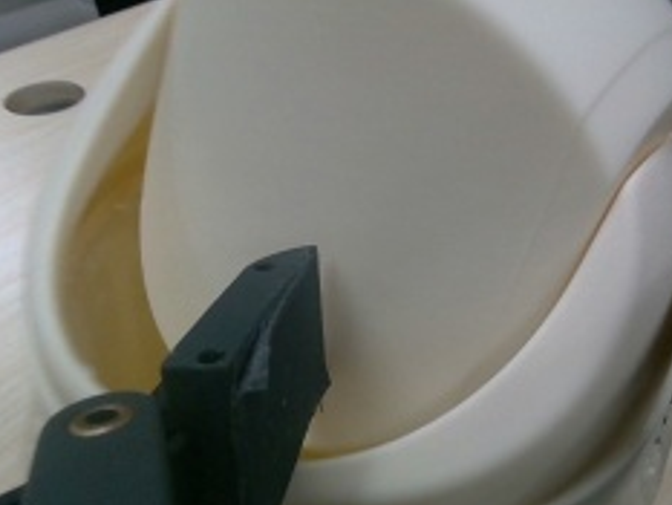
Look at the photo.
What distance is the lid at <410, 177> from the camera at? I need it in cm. ~12cm.
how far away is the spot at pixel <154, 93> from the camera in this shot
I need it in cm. ~14cm.
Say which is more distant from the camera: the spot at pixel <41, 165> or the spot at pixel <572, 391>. The spot at pixel <41, 165>.
